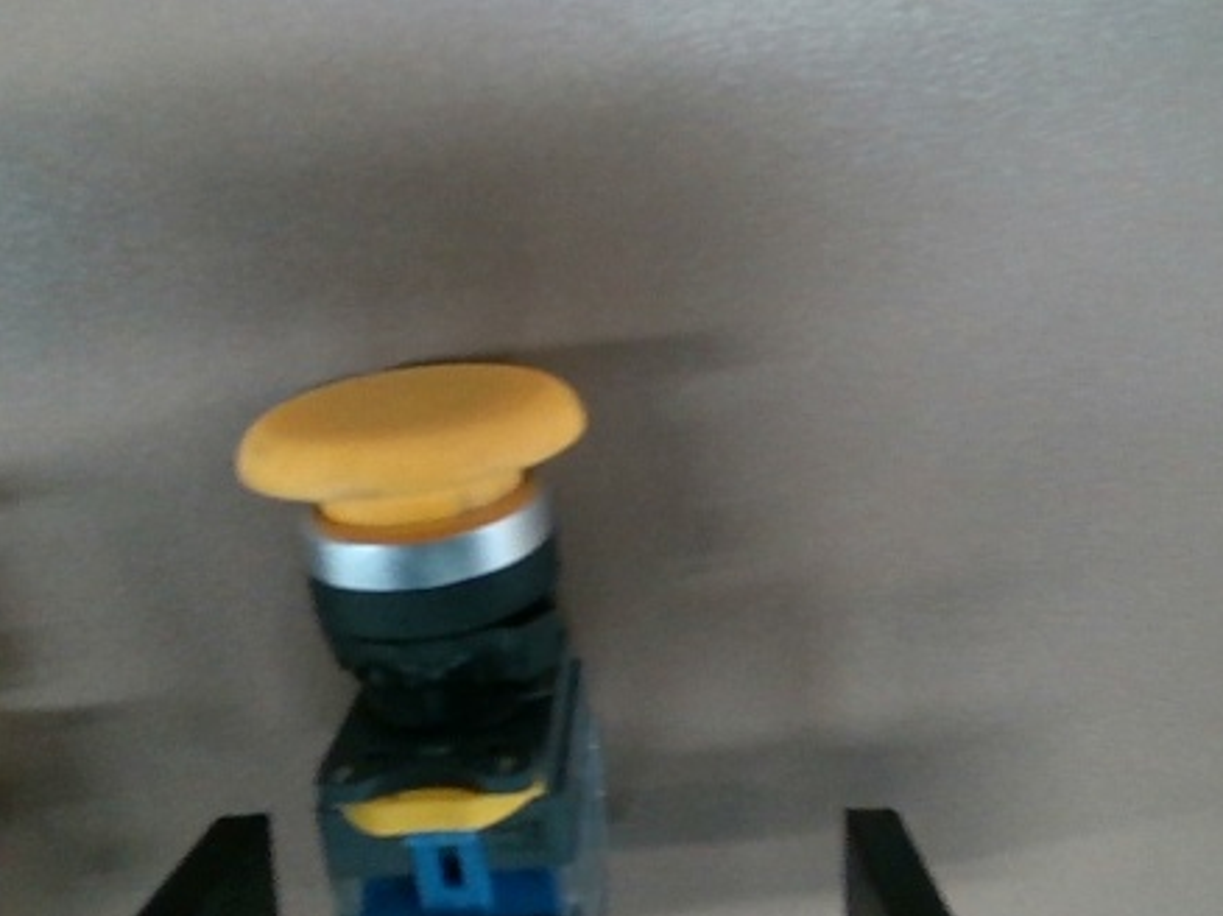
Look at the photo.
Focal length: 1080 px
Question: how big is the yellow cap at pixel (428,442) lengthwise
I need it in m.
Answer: 0.040 m

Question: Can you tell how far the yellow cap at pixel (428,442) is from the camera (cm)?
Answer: 12.1 cm

